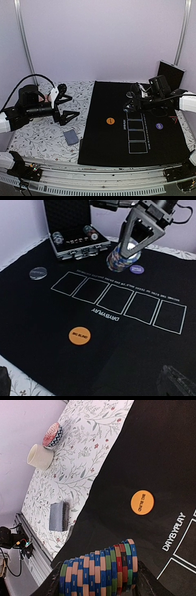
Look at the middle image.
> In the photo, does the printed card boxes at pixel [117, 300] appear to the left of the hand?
nope
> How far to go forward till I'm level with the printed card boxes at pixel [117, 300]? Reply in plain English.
Ignoring sideways offset, the printed card boxes at pixel [117, 300] is ahead of the fingertips along the gripper's axis by 35.3 cm.
